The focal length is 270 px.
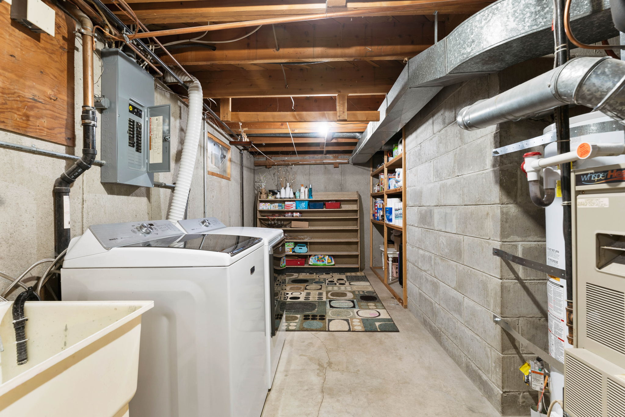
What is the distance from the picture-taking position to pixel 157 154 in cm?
184

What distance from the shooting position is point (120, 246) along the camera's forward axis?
1276 mm

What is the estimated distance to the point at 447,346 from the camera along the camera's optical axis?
220 centimetres

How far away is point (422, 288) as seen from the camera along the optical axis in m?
2.70

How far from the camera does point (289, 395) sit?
1.76 m

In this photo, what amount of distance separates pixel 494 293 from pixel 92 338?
75.6 inches

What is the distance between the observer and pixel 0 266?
1084mm

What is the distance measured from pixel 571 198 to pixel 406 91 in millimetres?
1295

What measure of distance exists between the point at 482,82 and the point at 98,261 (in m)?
2.32

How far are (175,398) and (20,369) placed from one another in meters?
0.55

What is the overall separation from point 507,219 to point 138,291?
6.43 ft

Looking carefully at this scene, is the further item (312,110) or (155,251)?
(312,110)

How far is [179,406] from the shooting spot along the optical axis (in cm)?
118

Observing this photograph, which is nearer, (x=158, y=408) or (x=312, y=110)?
(x=158, y=408)

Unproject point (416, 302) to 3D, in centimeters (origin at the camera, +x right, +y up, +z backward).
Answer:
(110, -101, -287)

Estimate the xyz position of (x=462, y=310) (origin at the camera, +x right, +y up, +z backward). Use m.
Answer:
(1.09, -0.74, -1.96)

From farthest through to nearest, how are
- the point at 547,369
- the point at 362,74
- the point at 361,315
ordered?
the point at 361,315 > the point at 362,74 > the point at 547,369

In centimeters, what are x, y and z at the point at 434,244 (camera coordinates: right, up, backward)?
(109, -32, -242)

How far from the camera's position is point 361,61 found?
2398 mm

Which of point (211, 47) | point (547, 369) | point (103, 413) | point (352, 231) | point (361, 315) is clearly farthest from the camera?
point (352, 231)

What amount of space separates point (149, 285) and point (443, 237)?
2.09 metres

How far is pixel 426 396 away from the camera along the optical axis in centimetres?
174
